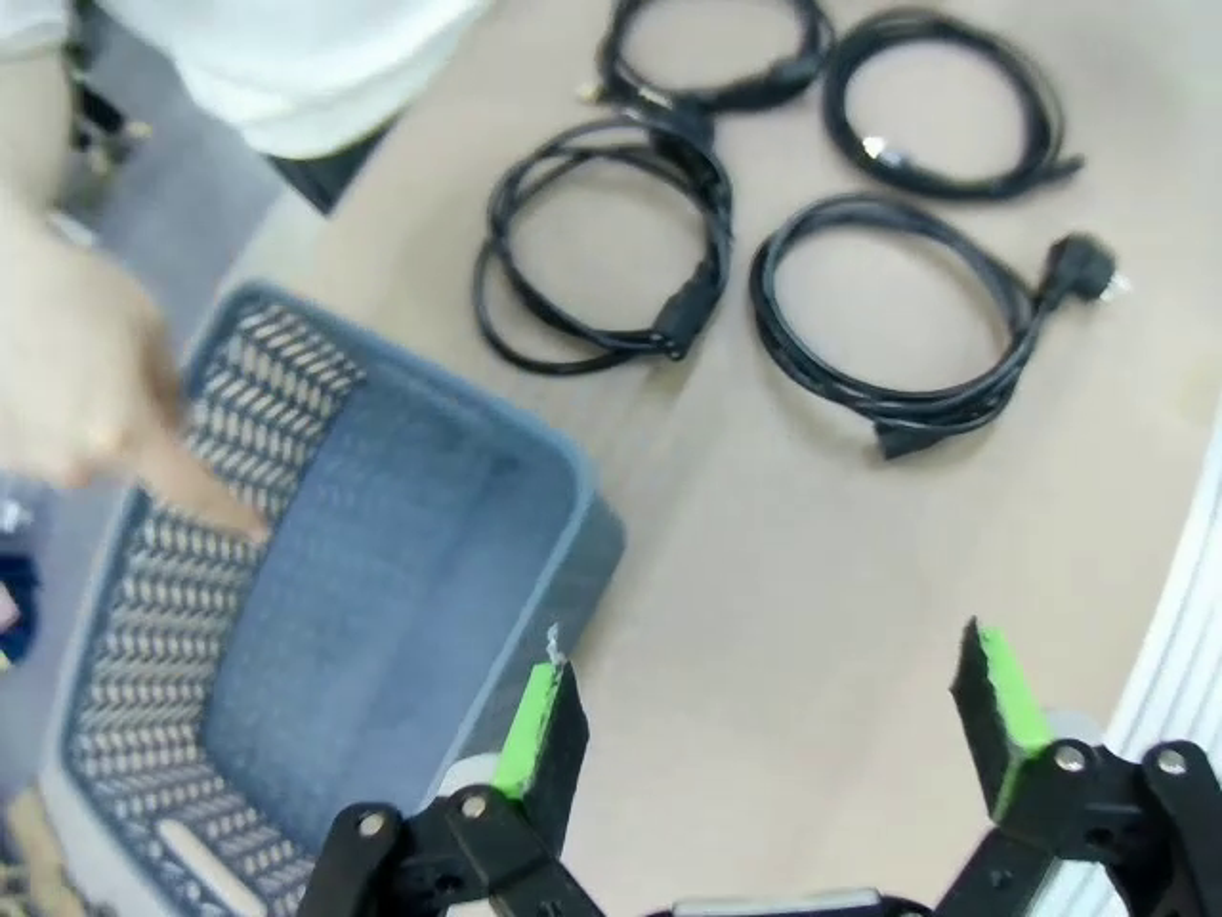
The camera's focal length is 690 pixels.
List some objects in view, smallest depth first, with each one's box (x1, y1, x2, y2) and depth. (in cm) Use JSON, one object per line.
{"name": "coiled black cable", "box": [748, 193, 1117, 458], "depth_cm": 31.6}
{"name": "coiled black cable", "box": [823, 8, 1085, 201], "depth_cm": 34.9}
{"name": "coiled black cable", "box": [596, 0, 834, 117], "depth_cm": 38.6}
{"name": "blue plastic basket", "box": [63, 287, 622, 917], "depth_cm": 38.6}
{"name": "coiled black cable", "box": [472, 117, 731, 376], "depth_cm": 39.8}

